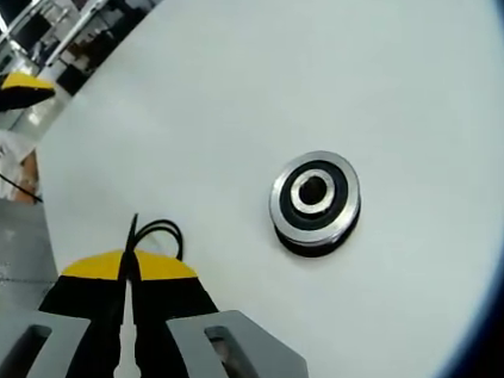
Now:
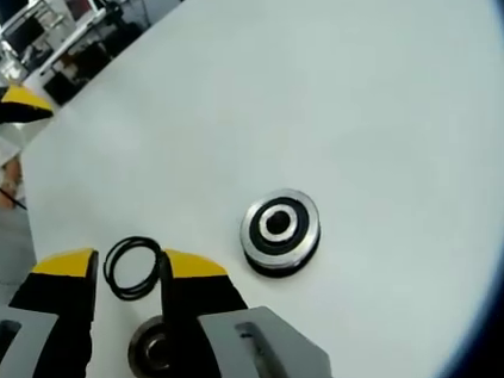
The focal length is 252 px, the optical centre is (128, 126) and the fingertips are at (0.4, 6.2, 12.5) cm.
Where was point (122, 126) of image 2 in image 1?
[134, 106]
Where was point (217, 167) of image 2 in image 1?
[237, 136]
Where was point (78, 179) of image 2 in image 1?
[93, 165]
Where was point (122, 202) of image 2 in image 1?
[139, 184]
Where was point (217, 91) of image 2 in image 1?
[229, 57]
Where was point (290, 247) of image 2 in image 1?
[328, 219]
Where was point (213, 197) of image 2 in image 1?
[236, 169]
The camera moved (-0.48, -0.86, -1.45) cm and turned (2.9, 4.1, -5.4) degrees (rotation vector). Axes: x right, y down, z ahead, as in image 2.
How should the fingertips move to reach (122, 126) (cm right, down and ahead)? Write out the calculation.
Match in image 1: (134, 106)
Lens distortion: small
Without the rotation = (134, 106) rotated by (-2.9, -4.1, 5.4) degrees = (117, 119)
Disparity in y = 119 - 126 = -7 px, too small to triangulate
Depth by eye: about 32.7 cm
Right of the camera = (x - centre x) * depth / focal length = (122 - 128) * 32.7 / 252 = -0.8 cm
Down from the camera = (y - centre y) * depth / focal length = (126 - 126) * 32.7 / 252 = 0.0 cm
From the fingertips = (right, down, depth) - fingertips = (-0.8, 0.0, 32.7) - (0.4, 6.2, 12.5) = (-1.2, -6.2, 20.2) cm
Would the fingertips close on that exact spot? no
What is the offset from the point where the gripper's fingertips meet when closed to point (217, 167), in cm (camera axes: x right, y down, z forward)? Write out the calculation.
Match in image 1: (237, 136)
Lens distortion: small
Without the rotation = (237, 136) rotated by (-2.9, -4.1, 5.4) degrees = (215, 158)
Disparity in y = 158 - 167 = -9 px, too small to triangulate
Depth by eye: about 18.0 cm
Right of the camera: about 6.7 cm
Down from the camera: about 3.1 cm
From the fingertips = (right, down, depth) - fingertips = (6.7, 3.1, 18.0) - (0.4, 6.2, 12.5) = (6.3, -3.1, 5.5) cm
Would the fingertips close on that exact spot? no
